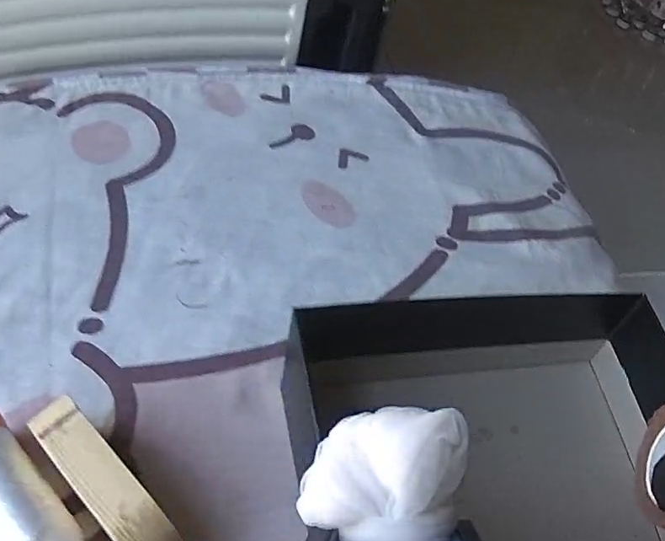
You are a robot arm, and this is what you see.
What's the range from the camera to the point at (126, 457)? Roughly 295 millimeters.
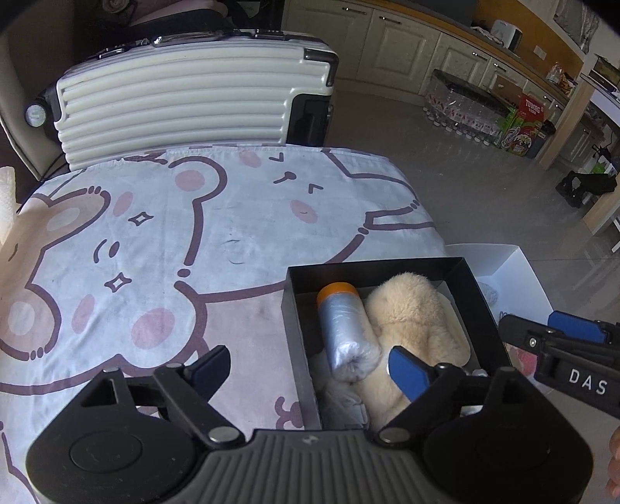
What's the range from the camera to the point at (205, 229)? Roughly 343 millimeters.
